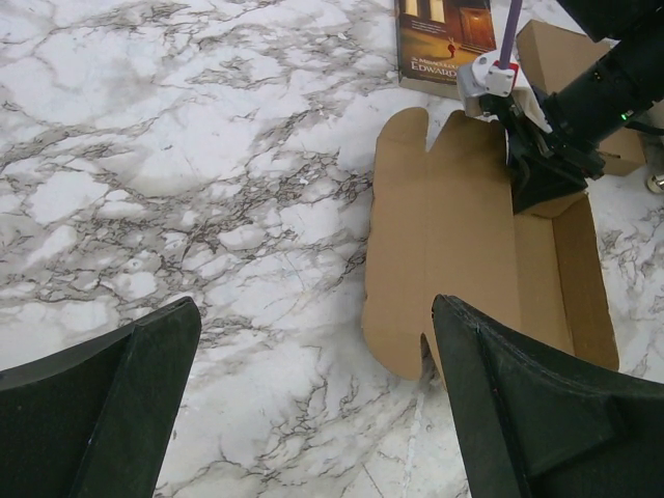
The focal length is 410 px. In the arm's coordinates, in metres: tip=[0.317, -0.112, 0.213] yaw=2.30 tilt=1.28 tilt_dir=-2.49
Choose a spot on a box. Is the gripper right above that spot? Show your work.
Box: pixel (446, 236)
Spot straight below the gripper: (260, 370)
Offset right in the image ~ 0.152 m
Offset up in the image ~ 0.113 m
Image right, in the arm's axes = (cos(yaw), sin(yaw)) = (cos(2.30), sin(2.30)) = (-0.666, 0.746)
Image up, in the arm's axes = (-sin(yaw), cos(yaw)) = (-0.746, -0.666)
Move = offset right * image right + offset up * image up = 0.152 * (-0.666, 0.746) + 0.113 * (-0.746, -0.666) = (-0.186, 0.038) m
Goal = tip + move = (0.317, -0.112) + (-0.186, 0.038) = (0.131, -0.074) m
Distance to move = sqrt((-0.186)**2 + 0.038**2) = 0.190 m
Lined up (within 0.02 m)? 0.190 >= 0.02, so no
